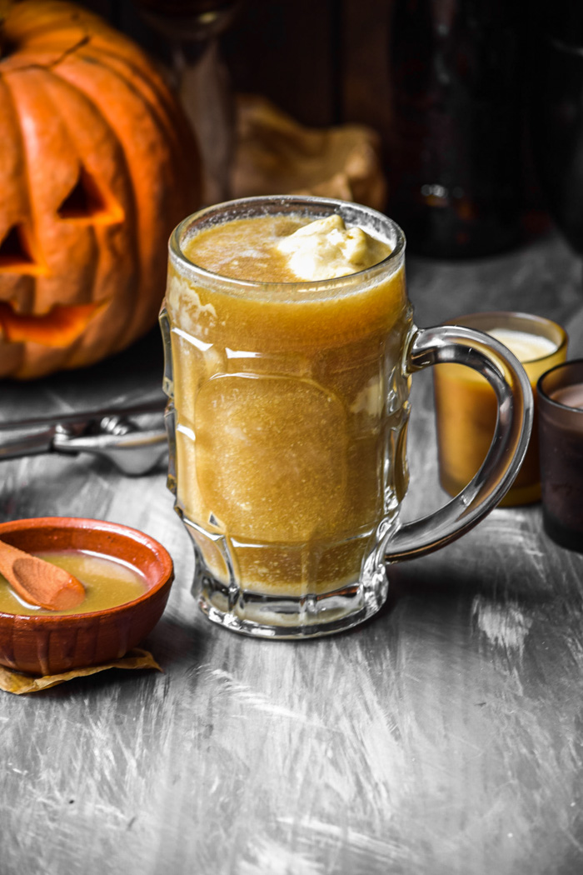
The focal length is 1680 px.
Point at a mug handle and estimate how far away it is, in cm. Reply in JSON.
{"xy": [500, 444], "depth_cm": 61.3}
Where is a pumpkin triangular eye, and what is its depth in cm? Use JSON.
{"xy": [89, 202], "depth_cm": 80.1}
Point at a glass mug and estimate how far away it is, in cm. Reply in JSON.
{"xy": [311, 431], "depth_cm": 58.7}
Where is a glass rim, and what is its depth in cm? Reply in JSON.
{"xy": [288, 207], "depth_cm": 63.8}
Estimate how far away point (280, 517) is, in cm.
60.0
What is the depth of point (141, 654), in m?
0.61
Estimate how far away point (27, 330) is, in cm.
80.1
